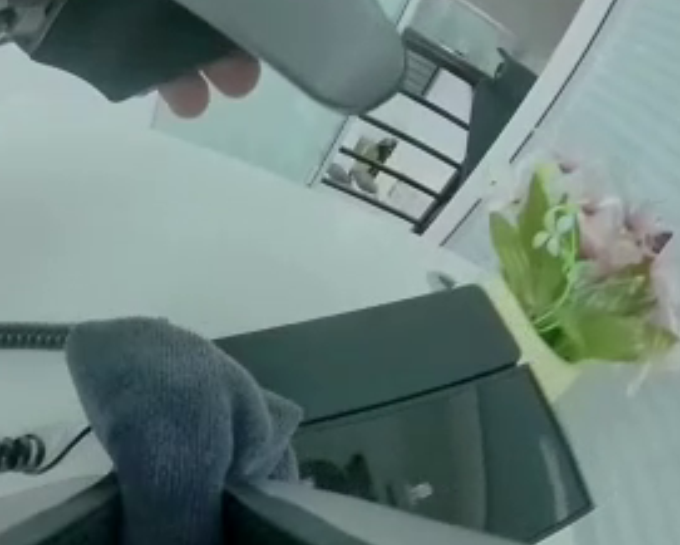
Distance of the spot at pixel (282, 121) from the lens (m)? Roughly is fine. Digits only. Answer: 1.40
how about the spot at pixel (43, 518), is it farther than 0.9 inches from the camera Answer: yes
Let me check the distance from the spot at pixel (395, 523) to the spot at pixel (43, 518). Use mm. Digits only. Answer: 74
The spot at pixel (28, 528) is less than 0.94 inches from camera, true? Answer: no
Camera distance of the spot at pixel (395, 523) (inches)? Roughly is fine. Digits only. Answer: 3
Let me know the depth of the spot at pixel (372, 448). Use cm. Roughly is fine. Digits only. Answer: 15
